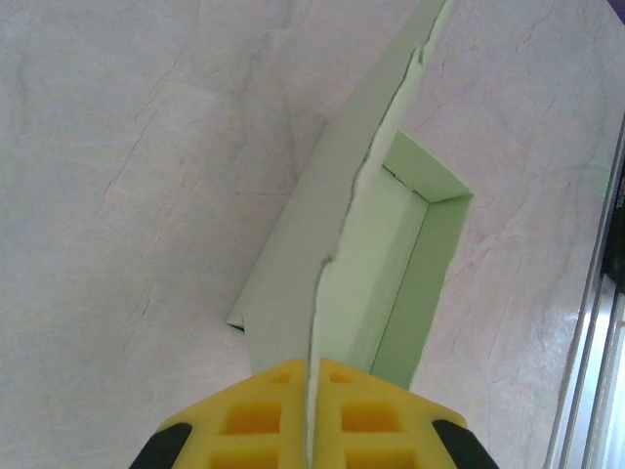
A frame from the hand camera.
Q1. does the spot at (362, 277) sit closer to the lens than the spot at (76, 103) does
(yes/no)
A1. No.

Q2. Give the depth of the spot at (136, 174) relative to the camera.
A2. ~0.202 meters.

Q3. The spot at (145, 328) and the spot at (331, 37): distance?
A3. ~0.229 meters.

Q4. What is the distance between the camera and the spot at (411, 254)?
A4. ~0.274 meters.

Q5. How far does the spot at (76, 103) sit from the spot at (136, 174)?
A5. ~0.046 meters.

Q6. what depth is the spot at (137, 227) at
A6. ~0.199 meters.

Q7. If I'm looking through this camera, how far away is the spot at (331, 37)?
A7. ~0.275 meters.

